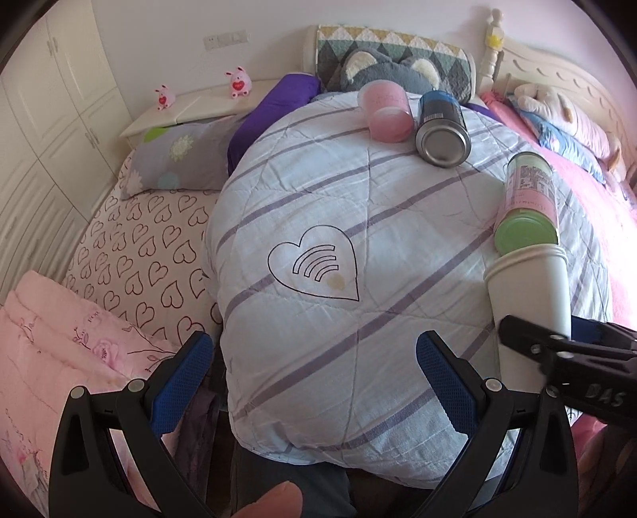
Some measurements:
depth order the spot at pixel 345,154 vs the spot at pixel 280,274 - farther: the spot at pixel 345,154
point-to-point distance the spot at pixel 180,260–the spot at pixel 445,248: 29.1 inches
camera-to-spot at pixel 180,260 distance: 27.5 inches
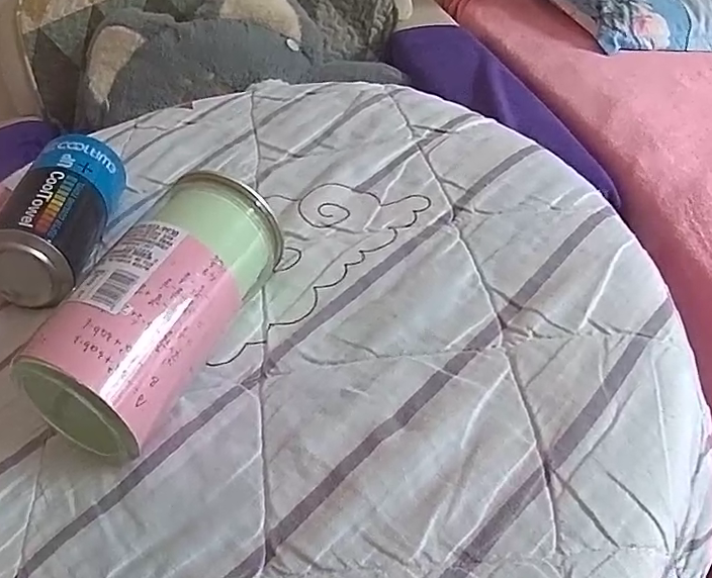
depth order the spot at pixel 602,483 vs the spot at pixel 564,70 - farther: the spot at pixel 564,70
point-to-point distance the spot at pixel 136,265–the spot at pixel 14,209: 5.2 inches
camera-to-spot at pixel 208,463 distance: 9.4 inches
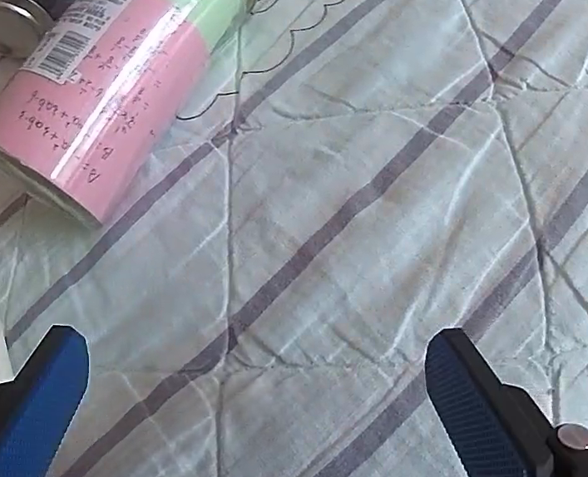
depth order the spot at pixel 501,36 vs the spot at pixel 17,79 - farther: the spot at pixel 501,36
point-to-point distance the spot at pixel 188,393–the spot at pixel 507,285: 4.4 inches
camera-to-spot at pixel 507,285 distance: 6.1 inches
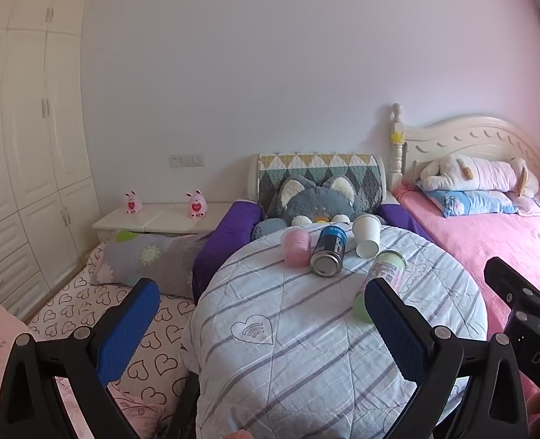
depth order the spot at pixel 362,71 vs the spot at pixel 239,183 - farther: the spot at pixel 239,183
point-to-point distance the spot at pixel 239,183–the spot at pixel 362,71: 39.8 inches
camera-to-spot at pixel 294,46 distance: 45.3 inches
